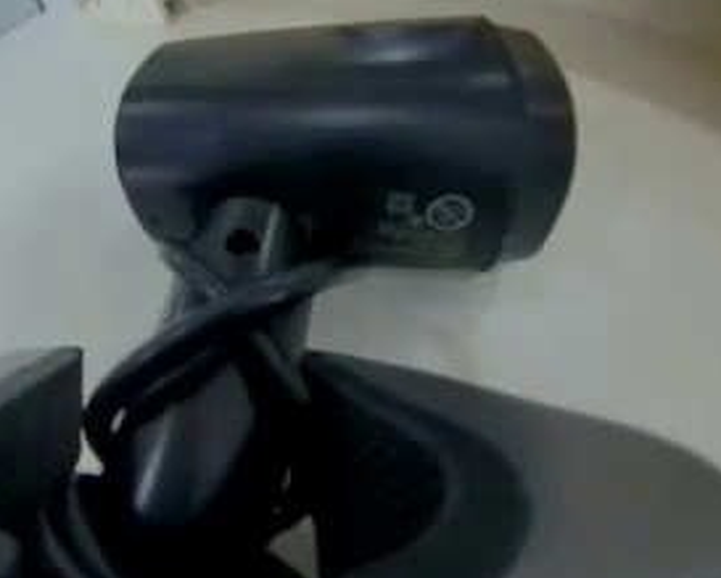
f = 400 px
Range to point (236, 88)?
89 millimeters.
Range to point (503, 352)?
129 millimeters.
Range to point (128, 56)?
223 millimeters.
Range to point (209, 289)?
94 millimeters.
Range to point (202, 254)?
94 millimeters.
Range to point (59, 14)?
293 millimeters.
